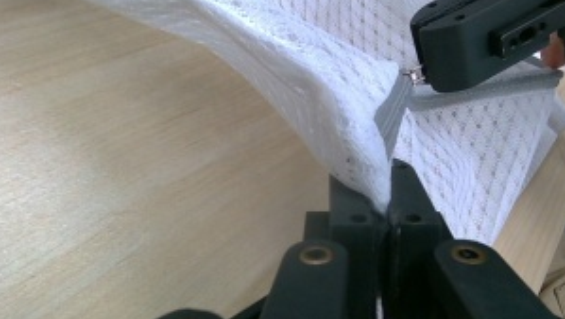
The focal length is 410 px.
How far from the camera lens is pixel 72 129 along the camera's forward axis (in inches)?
4.82

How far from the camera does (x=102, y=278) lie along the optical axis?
11.4 centimetres

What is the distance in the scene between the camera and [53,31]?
5.06 inches

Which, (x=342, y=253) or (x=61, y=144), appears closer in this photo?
(x=342, y=253)

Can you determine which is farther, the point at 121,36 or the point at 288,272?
the point at 121,36

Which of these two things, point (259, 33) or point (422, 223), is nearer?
point (422, 223)

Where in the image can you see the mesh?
[307,23]

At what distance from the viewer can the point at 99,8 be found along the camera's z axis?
13.8cm

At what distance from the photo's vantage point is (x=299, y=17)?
17.1 centimetres

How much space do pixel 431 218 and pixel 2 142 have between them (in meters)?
0.11

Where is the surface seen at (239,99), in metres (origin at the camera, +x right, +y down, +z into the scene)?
(-0.015, -0.022, 0.153)

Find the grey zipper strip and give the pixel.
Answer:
(395,117)

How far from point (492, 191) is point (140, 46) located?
14.9 cm

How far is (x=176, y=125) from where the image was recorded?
0.14m

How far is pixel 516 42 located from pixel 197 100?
0.339 ft

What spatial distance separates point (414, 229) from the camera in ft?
0.24

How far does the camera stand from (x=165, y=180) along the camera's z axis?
0.428 feet

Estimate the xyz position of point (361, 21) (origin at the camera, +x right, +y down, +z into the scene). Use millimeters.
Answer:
(36, -62, 181)

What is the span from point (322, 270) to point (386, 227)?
22mm
